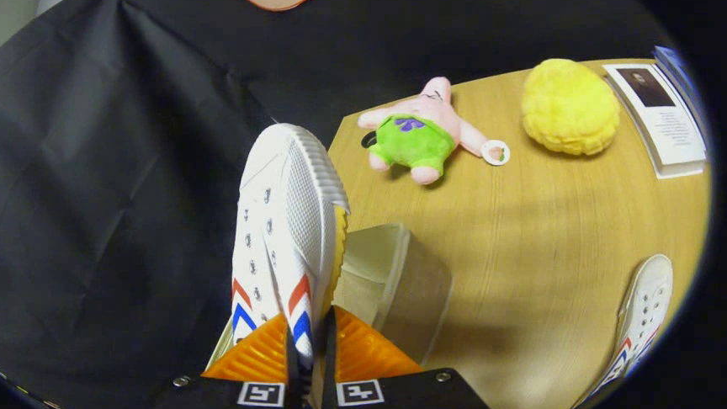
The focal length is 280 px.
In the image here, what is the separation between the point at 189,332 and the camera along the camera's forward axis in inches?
28.85

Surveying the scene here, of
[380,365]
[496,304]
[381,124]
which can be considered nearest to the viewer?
[380,365]

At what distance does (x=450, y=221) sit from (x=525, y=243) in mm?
129

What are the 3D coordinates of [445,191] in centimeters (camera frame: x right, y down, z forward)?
(13.9, -2.4, 45.3)

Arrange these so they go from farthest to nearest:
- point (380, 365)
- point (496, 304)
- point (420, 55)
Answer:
point (420, 55), point (496, 304), point (380, 365)

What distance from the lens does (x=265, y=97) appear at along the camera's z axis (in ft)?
3.148

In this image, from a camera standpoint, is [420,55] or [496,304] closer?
[496,304]

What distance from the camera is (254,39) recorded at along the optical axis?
0.697m

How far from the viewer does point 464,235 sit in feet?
1.277

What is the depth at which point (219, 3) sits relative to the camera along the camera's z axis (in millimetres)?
551

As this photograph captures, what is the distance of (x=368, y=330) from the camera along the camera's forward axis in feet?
0.374

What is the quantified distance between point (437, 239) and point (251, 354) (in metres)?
0.360

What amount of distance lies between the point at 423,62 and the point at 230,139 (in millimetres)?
706

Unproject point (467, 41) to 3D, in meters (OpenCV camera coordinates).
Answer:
(0.286, -0.452, 0.541)

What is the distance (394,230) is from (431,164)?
20.9 cm

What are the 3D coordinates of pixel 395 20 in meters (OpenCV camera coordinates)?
(0.111, -0.528, 0.552)

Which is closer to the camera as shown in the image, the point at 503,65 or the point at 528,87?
the point at 528,87

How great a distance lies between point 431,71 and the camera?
681 mm

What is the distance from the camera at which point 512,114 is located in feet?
1.466

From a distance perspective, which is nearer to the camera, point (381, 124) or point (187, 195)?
point (381, 124)

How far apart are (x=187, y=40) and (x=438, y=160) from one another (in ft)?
3.288

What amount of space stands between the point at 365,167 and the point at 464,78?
16.31 inches

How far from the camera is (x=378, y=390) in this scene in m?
0.066
